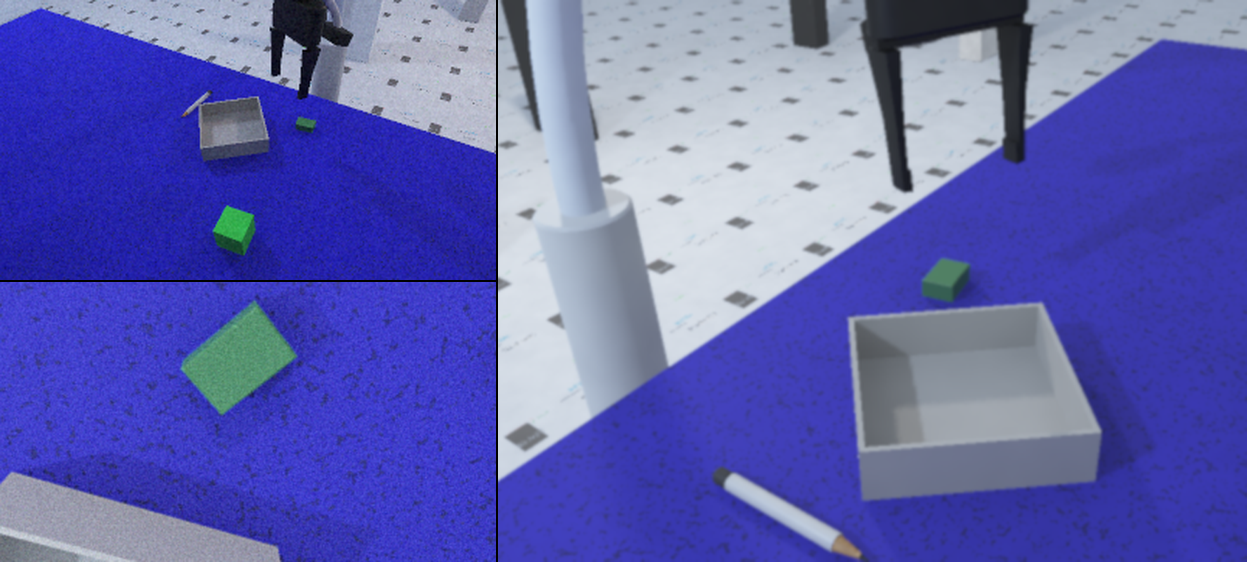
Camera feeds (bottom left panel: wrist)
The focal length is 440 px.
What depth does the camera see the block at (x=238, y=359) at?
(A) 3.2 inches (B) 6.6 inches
B
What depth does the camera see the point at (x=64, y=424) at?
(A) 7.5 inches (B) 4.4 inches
A
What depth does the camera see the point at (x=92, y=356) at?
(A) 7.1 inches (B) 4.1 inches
A
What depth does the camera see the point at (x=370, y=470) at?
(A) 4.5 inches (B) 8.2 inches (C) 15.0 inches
B
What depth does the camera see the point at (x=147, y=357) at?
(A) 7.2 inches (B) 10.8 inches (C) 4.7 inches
A
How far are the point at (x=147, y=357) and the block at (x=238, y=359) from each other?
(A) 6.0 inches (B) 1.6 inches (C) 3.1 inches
B
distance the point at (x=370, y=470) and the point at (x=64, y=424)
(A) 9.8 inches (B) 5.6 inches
B
